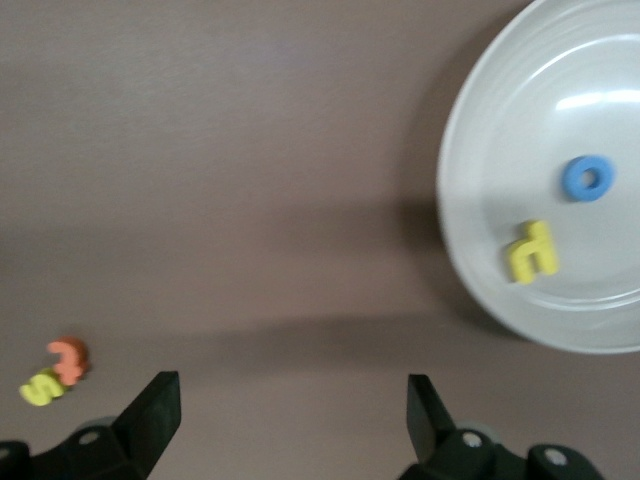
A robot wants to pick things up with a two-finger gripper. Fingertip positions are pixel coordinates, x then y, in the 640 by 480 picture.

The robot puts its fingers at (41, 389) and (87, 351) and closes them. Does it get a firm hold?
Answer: No

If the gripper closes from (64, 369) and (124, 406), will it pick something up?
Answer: No

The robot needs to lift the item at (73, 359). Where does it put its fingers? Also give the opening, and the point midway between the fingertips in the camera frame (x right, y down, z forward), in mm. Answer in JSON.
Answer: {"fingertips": [[33, 352], [95, 389]], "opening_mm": 46, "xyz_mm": [-171, 86, 253]}

